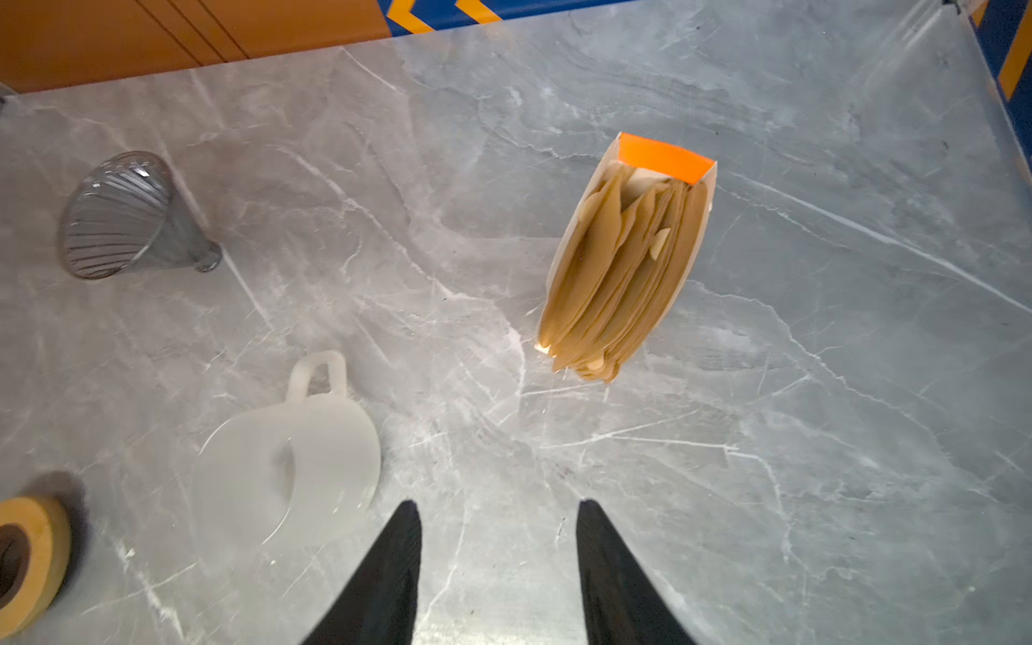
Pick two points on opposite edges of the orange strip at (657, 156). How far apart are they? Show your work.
Physical size ~ 4.9 cm
Edges: (620, 145), (706, 172)
Size in the image = sqrt((706 - 620)**2 + (172 - 145)**2) = 90 px
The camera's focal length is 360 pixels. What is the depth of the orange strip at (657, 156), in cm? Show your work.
Distance = focal length * physical size / size in the image = 360 * 4.9 / 90 = 19.6 cm
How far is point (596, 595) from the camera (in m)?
0.081
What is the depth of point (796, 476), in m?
0.246
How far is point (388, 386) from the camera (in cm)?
30.9
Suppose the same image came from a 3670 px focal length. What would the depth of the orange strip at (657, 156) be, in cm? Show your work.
Distance = focal length * physical size / size in the image = 3670 * 4.9 / 90 = 199.8 cm
